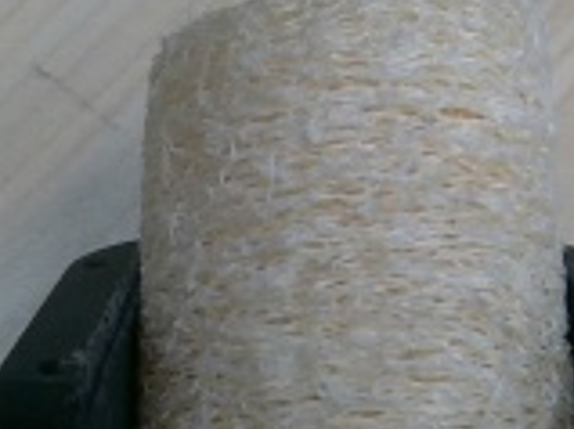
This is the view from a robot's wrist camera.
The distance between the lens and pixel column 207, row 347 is 3 inches.
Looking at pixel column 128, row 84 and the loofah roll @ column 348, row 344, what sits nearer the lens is the loofah roll @ column 348, row 344.
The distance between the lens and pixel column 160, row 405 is 3 inches.
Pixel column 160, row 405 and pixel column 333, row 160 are 1 inch apart.
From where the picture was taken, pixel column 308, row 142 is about 3 inches away.
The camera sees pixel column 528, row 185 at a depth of 3 inches.
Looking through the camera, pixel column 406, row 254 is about 3 inches away.
